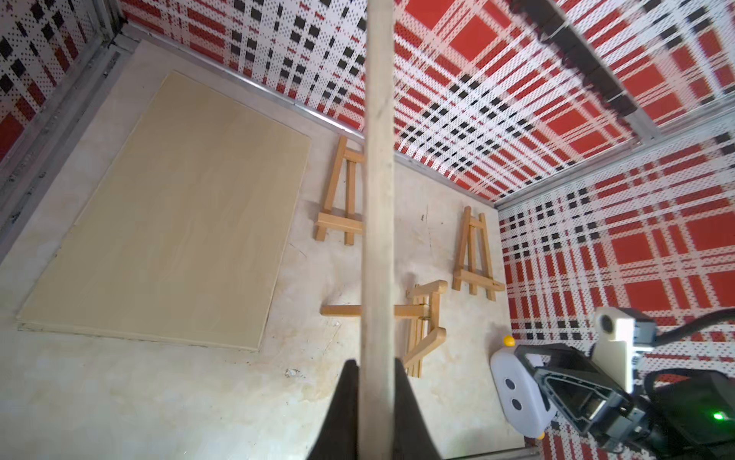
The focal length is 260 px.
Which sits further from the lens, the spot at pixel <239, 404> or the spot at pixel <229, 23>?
the spot at pixel <229, 23>
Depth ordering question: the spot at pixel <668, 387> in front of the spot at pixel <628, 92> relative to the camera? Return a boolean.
true
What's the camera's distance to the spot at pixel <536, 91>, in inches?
24.0 inches
